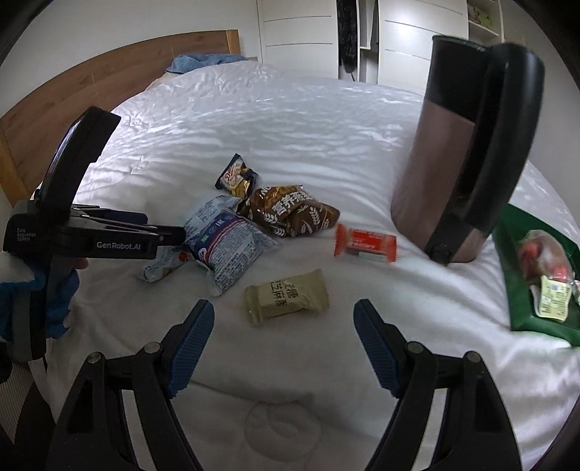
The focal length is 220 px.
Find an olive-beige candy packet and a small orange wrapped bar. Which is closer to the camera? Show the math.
Olive-beige candy packet: at (286, 295), depth ≈ 16.1 cm
Small orange wrapped bar: at (364, 243), depth ≈ 19.8 cm
Depths: 16.1 < 19.8
Answer: olive-beige candy packet
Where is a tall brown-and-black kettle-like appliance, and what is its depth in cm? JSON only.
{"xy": [457, 163], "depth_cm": 14.5}
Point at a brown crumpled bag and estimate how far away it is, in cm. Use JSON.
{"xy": [290, 212], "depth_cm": 20.3}
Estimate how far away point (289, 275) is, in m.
0.191
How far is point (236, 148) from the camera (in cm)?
38.0
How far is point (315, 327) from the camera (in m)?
0.155
